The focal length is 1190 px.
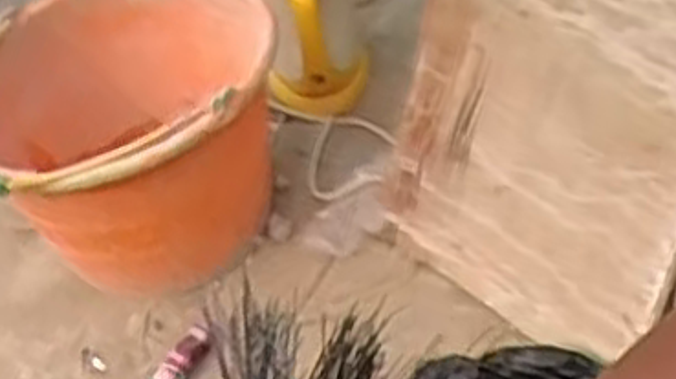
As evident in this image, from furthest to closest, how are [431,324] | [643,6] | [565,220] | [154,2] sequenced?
[154,2] → [431,324] → [565,220] → [643,6]

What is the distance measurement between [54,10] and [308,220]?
36.4cm

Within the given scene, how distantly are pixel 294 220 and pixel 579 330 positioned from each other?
1.155ft

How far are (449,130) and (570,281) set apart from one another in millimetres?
186

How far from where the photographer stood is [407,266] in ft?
3.86

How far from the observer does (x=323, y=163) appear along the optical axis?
52.81 inches

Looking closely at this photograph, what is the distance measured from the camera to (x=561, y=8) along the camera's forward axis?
3.240 ft

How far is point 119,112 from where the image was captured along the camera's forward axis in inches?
54.50

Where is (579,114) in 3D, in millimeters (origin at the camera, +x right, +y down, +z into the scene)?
(204, -63, 995)

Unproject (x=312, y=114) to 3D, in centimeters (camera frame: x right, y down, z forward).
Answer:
(-2.9, -8.6, 137.3)

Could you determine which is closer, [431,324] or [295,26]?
[431,324]

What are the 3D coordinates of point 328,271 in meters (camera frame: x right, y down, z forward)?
(-0.008, 0.082, 1.205)

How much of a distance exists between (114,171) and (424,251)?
0.31 meters

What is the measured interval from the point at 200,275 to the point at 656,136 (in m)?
0.49

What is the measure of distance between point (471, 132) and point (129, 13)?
1.387ft

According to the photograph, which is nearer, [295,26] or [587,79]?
[587,79]

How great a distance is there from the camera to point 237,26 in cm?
124.8

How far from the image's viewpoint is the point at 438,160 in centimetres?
112.8

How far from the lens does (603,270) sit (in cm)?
99.2

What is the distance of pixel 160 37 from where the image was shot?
1.31 m

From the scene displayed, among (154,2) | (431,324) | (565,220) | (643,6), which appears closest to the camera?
(643,6)

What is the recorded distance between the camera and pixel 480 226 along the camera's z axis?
110.8 cm

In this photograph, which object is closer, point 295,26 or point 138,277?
point 138,277
